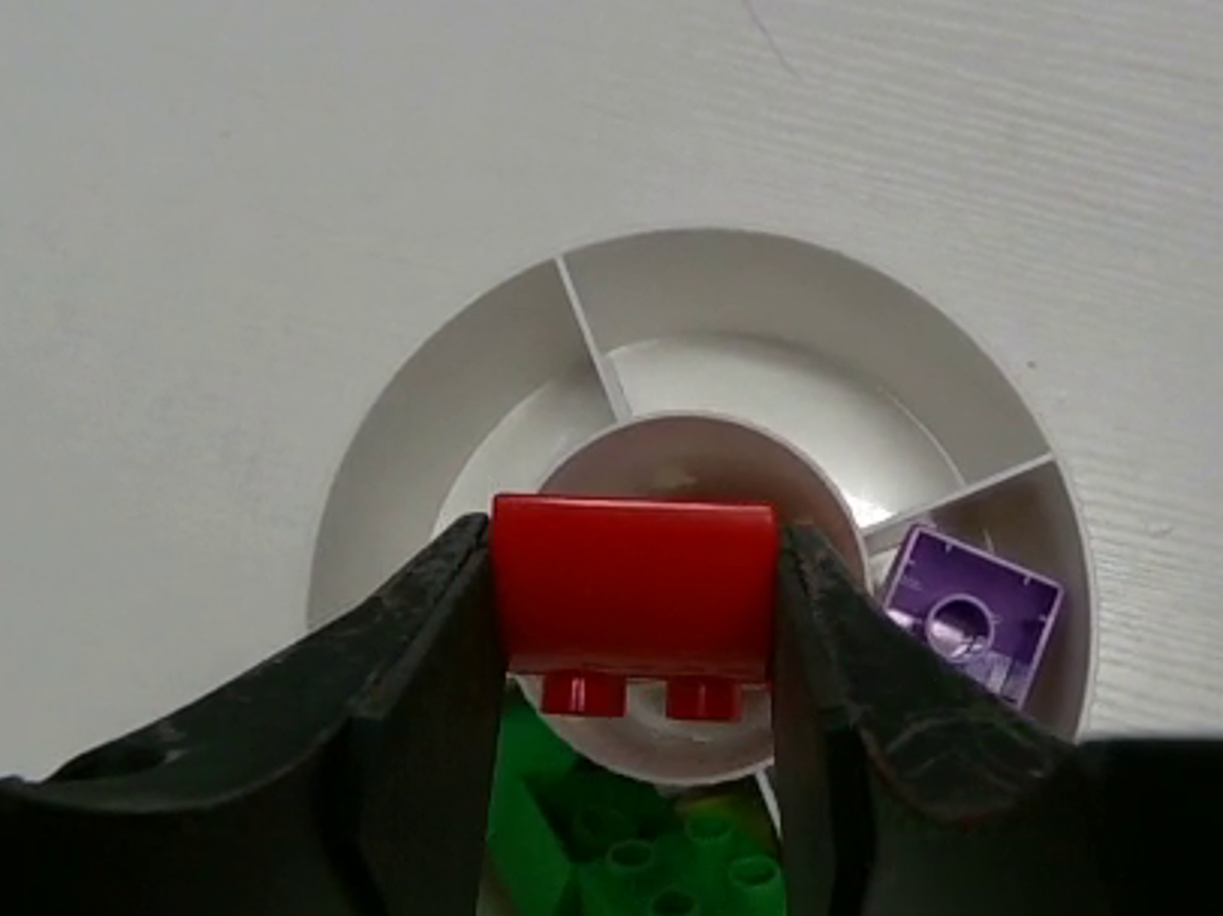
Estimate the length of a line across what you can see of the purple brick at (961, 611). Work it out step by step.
Actual span ≈ 3.1 cm
Edge pixels: (889, 579), (1043, 647)
Span in the image = √((1043 − 889)² + (647 − 579)²) = 168 px
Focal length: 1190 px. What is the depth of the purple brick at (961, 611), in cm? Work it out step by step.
Depth = focal length × actual span ÷ span in the image = 1190 × 3.1 ÷ 168 = 22.0 cm
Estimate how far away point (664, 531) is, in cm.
13.2
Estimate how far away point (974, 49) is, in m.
0.342
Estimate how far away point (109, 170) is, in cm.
35.1
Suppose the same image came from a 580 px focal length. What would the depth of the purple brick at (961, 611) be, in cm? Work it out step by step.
Depth = focal length × actual span ÷ span in the image = 580 × 3.1 ÷ 168 = 10.7 cm
